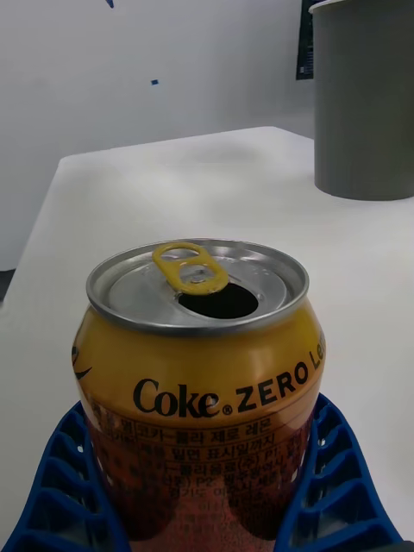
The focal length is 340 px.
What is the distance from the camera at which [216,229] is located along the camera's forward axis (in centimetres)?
44.4

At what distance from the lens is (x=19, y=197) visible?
152.8cm

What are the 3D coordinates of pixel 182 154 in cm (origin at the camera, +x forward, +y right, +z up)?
(82.7, -5.2, 30.3)

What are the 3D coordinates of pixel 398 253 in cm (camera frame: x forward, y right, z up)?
(36.4, 21.2, 2.8)

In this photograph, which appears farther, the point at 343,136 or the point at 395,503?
the point at 343,136

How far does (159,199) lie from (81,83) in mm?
1129

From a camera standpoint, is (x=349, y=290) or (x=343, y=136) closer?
(x=349, y=290)

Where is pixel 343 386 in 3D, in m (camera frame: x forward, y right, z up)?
(0.224, 0.093, -0.072)

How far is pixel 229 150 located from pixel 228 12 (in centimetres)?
93.6

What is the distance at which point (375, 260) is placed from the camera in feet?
1.17

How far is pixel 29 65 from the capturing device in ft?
4.20

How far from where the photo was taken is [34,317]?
308mm

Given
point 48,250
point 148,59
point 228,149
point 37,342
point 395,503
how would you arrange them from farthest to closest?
point 148,59 > point 228,149 > point 48,250 > point 37,342 > point 395,503

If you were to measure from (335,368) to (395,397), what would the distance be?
40mm

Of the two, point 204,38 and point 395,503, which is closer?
point 395,503

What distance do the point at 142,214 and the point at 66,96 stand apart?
1184mm

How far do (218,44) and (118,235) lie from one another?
1.36 meters

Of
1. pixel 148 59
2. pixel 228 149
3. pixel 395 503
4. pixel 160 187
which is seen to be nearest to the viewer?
pixel 395 503

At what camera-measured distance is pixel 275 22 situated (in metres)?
1.44

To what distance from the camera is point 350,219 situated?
1.466 feet

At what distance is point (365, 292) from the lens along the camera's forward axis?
31.1 cm

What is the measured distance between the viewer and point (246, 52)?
1468 mm

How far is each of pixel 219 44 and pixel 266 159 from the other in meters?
1.01
